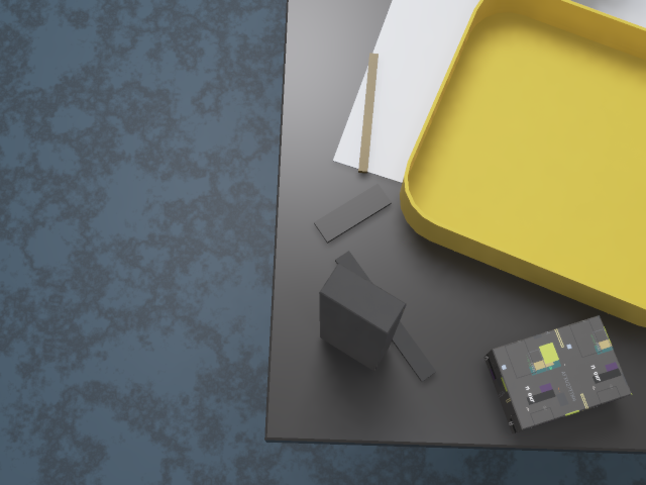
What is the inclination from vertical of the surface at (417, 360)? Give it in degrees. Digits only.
90
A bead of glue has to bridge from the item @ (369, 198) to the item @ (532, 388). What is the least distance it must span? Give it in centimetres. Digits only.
15.1
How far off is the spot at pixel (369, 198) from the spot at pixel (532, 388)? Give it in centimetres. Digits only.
20.8
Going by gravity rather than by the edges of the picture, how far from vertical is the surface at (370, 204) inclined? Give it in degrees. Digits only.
90
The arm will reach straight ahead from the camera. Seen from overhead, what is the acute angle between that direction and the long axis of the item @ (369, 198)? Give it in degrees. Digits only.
57
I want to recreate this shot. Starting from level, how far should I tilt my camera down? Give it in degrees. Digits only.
73
